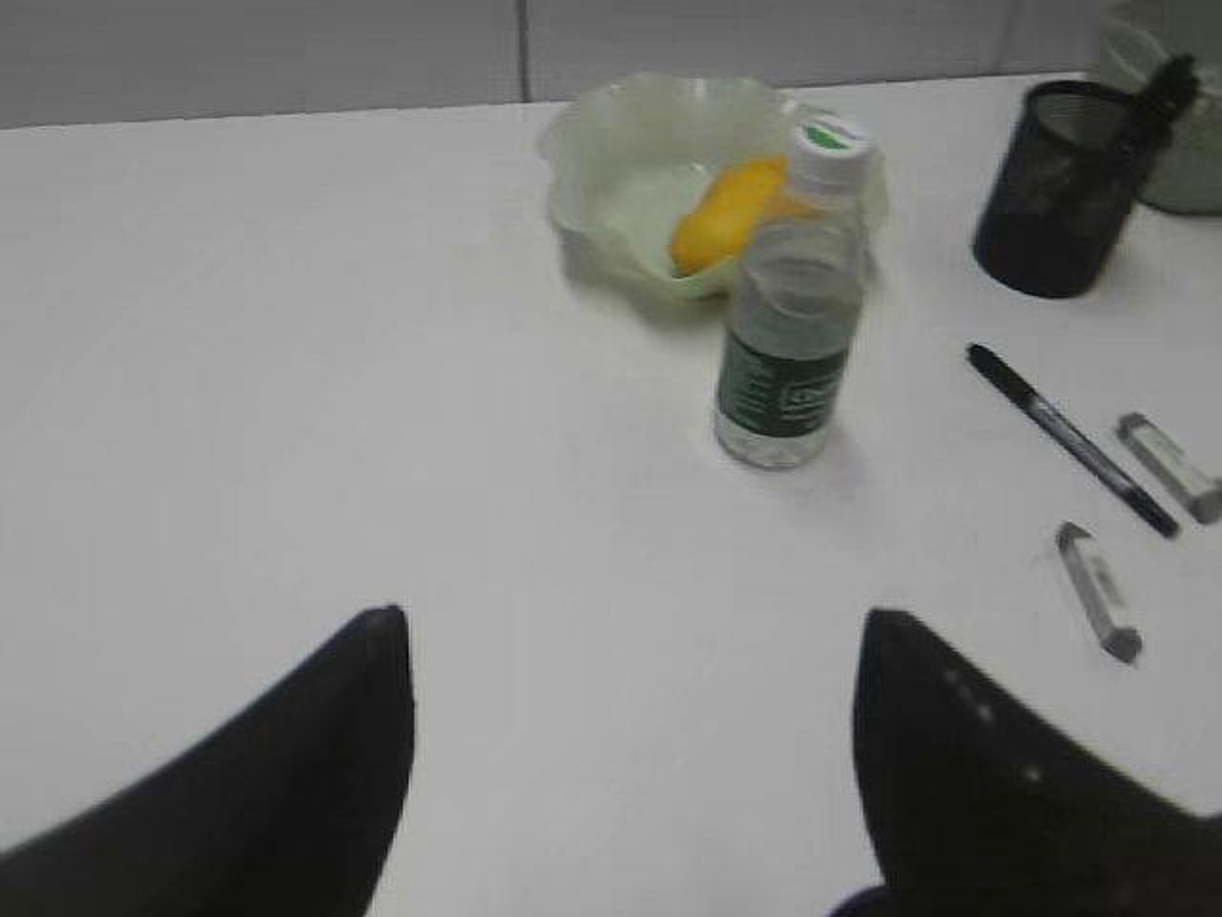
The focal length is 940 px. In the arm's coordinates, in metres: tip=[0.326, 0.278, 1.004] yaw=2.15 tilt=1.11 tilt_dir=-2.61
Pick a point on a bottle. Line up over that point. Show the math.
Bottle: at (787, 316)
Where the gripper would land: below the picture
Offset right in the picture ≈ 0.083 m
Offset up in the picture ≈ 0.247 m
Picture right, in the arm's axes = (cos(yaw), sin(yaw)) = (cos(2.15), sin(2.15)) = (-0.547, 0.837)
Picture up, in the arm's axes = (-sin(yaw), cos(yaw)) = (-0.837, -0.547)
Move = offset right × picture right + offset up × picture up = 0.083 × (-0.547, 0.837) + 0.247 × (-0.837, -0.547) = (-0.252, -0.066) m
New position = tip + move = (0.326, 0.278) + (-0.252, -0.066) = (0.074, 0.212) m
Distance to move = √((-0.252)² + (-0.066)²) = 0.260 m
Already lined up (within 0.02 m)? 0.260 ≥ 0.02, so no
